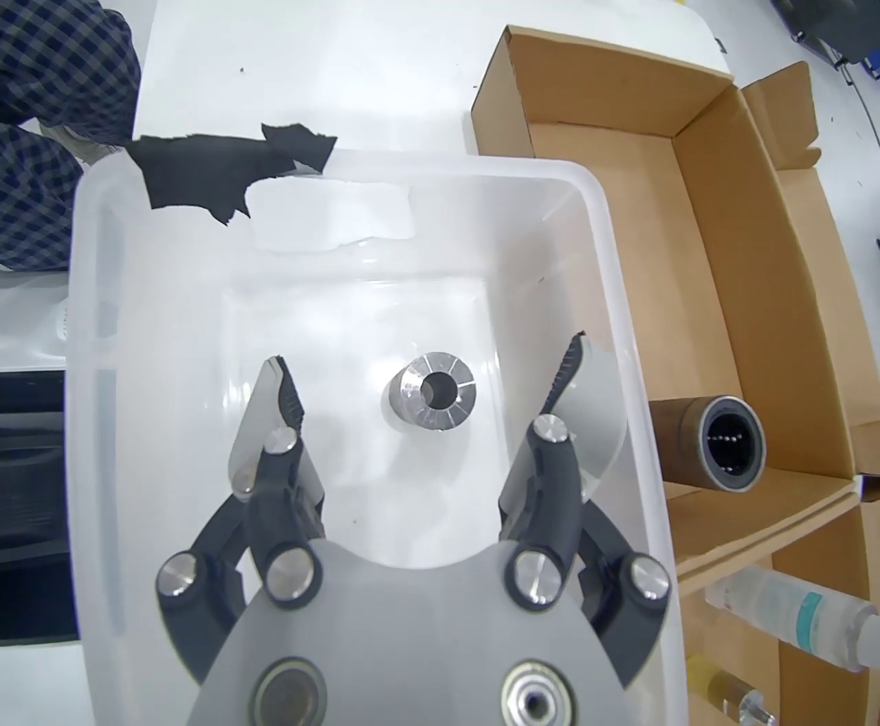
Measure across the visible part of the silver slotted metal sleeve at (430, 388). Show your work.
Actual size ≈ 3.8 cm
Opposite edges: (410, 362), (458, 424)
Size in the image = √((458 - 410)² + (424 - 362)²) = 78 px
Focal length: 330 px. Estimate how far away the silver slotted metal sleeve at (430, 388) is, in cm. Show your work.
Distance = focal length · actual size / size in the image = 330 · 3.8 / 78 = 16.1 cm
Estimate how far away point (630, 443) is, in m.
0.12
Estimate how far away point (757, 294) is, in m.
0.24
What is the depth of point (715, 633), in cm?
21.5
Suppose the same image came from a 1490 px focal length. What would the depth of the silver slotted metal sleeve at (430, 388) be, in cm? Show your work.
Distance = focal length · actual size / size in the image = 1490 · 3.8 / 78 = 72.6 cm
